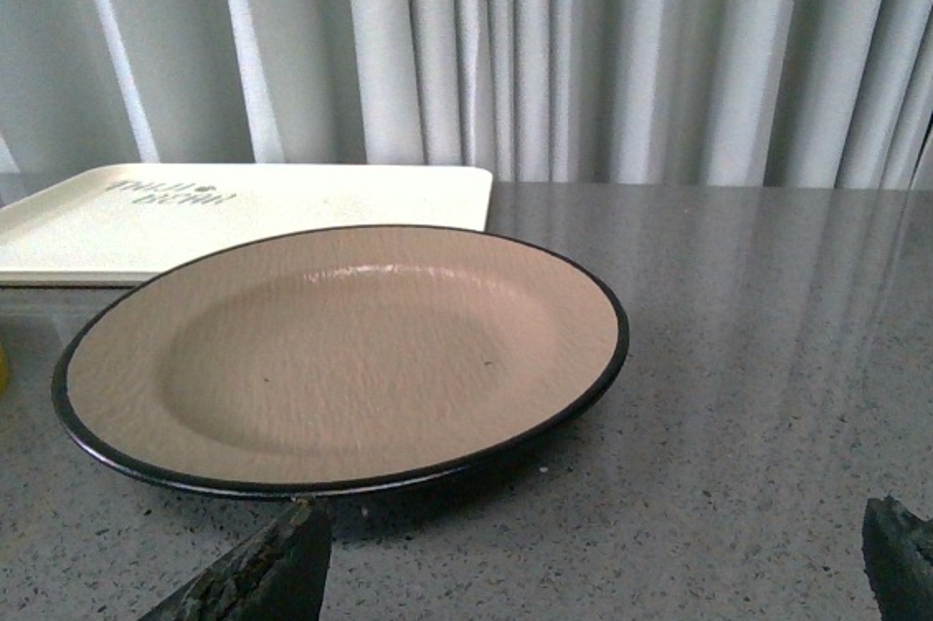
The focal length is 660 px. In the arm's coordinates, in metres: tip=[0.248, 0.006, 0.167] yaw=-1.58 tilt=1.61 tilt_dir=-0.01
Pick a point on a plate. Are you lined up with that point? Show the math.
Plate: at (99, 420)
Spot straight below the gripper: below the image
Error right in the image ~ -0.152 m
Error up in the image ~ 0.106 m
Image right, in the arm's axes = (cos(yaw), sin(yaw)) = (cos(-1.58), sin(-1.58)) = (-0.009, -1.000)
Image up, in the arm's axes = (-sin(yaw), cos(yaw)) = (1.000, -0.009)
Move = error right * image right + error up * image up = -0.152 * (-0.009, -1.000) + 0.106 * (1.000, -0.009) = (0.107, 0.151) m
Target = tip + move = (0.248, 0.006) + (0.107, 0.151) = (0.355, 0.157) m
Length of the move = sqrt(0.107**2 + 0.151**2) = 0.185 m
Lined up (within 0.02 m)? 0.185 >= 0.02, so no
